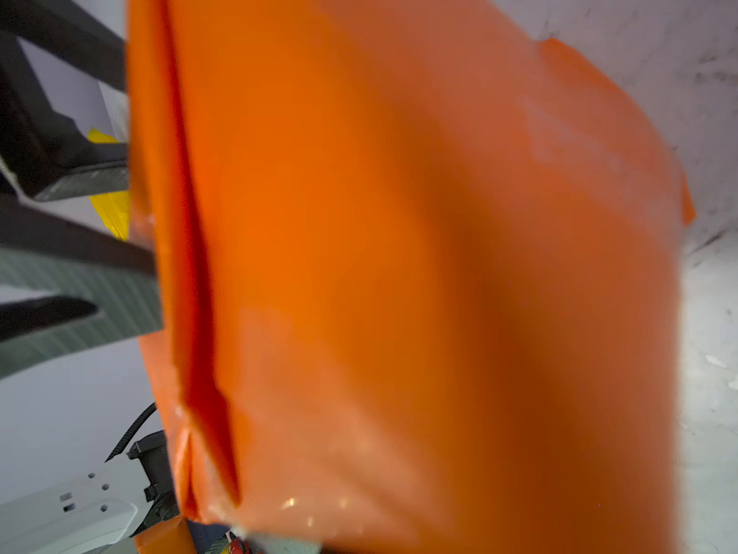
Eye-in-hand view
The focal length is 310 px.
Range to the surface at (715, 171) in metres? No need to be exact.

0.10

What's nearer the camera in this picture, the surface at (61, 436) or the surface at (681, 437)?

surface at (681, 437)

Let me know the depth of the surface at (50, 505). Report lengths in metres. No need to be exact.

0.28

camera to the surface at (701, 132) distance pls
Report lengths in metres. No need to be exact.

0.09

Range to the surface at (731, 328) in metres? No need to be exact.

0.10

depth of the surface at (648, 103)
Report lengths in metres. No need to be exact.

0.10

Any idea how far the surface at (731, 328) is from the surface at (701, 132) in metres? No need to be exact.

0.06

